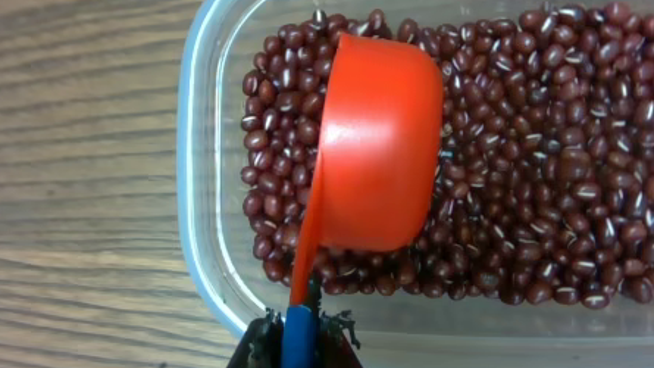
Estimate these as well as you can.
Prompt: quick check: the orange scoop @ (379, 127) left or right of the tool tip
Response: right

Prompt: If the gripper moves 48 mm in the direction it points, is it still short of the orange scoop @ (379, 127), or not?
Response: no

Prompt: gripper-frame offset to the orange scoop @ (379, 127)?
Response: 16 mm right / 35 mm up / 32 mm forward

